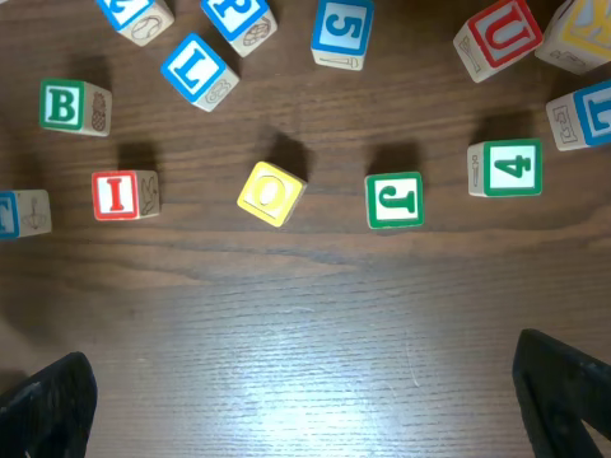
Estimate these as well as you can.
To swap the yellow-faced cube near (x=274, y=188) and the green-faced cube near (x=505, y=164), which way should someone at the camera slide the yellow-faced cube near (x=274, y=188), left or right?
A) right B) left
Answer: A
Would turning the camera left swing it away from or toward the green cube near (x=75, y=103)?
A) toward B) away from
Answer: A
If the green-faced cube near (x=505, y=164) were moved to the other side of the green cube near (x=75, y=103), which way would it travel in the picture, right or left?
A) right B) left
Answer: B
